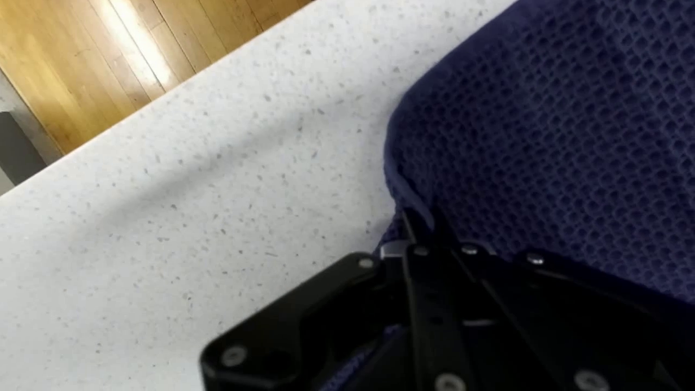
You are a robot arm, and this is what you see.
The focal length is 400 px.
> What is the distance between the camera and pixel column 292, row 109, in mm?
Maybe 170 mm.
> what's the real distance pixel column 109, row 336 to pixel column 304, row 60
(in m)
About 0.216 m, straight-line.
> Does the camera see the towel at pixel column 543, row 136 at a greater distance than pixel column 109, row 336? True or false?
False.
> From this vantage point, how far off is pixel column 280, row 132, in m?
Close to 0.175 m.
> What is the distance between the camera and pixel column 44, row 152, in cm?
About 135.8 cm from the camera.
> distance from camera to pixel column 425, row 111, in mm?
I'd say 156 mm.
